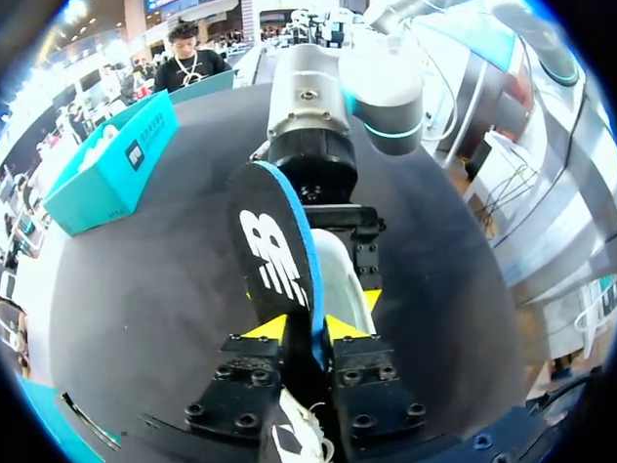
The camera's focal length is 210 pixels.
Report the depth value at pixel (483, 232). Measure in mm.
280
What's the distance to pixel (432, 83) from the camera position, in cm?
181.1
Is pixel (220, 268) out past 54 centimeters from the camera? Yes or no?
No
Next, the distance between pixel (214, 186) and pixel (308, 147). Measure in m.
0.263
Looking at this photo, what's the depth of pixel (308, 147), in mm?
123
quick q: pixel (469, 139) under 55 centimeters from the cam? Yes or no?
No
